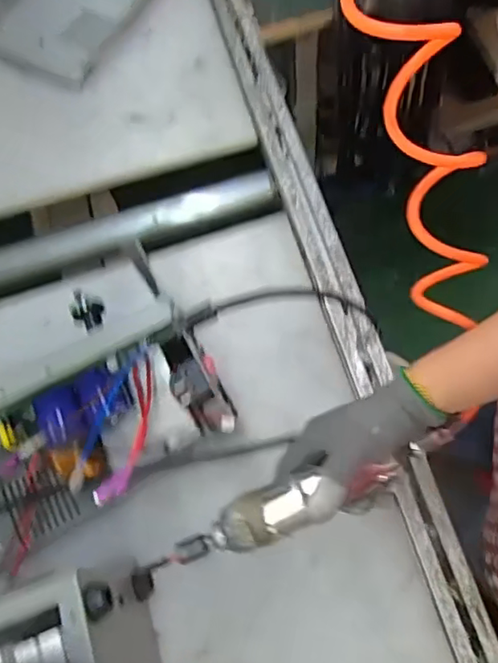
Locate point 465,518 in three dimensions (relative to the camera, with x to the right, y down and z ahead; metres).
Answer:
(0.325, 0.278, 0.885)

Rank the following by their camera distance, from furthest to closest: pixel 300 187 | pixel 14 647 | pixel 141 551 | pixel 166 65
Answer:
pixel 166 65 > pixel 300 187 > pixel 141 551 > pixel 14 647

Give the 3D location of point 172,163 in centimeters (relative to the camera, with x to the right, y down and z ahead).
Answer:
(-9.3, -20.7, 71.4)

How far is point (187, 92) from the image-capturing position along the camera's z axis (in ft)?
2.427

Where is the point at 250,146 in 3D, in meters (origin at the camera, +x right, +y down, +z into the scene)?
(0.002, -0.233, 0.722)

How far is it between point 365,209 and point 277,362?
92.0 centimetres

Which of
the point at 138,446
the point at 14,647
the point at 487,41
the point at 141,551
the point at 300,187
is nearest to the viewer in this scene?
the point at 14,647

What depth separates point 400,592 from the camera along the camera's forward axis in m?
0.559

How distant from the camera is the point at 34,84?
2.450ft

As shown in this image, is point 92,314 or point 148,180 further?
point 148,180

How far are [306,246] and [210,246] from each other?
10.9cm

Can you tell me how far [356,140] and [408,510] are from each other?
727mm

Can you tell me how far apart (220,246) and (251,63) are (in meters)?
0.263

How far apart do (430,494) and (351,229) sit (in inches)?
39.30

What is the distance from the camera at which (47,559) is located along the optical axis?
1.832ft

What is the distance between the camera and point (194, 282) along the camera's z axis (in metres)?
0.654

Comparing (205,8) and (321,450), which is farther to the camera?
(205,8)

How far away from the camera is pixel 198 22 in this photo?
0.773 m

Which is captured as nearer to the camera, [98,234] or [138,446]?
[138,446]

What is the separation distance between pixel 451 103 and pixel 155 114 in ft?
2.448

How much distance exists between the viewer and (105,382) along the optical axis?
1.612 feet

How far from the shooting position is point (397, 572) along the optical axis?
1.859 feet

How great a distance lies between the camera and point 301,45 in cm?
80.1
